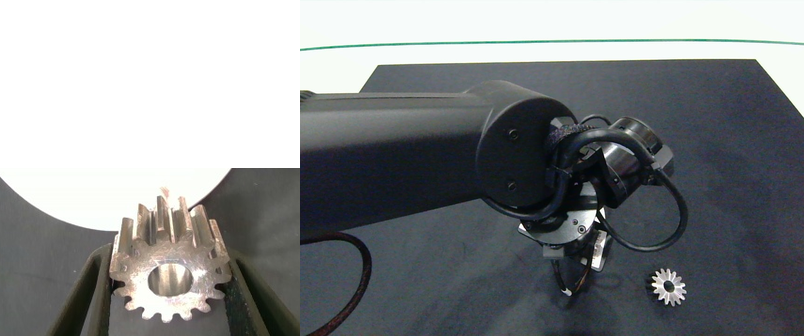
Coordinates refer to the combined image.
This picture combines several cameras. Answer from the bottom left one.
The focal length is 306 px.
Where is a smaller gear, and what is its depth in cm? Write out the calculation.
Position in the image: (168, 275)
Opposite edges: (146, 208), (189, 318)
Size in the image = √((189 - 146)² + (318 - 208)²) = 118 px
True size ≈ 4.6 cm
Distance from the camera = focal length · true size / size in the image = 306 · 4.6 / 118 = 11.9 cm
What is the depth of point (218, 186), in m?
0.17
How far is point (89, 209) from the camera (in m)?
0.17
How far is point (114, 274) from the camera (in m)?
0.10
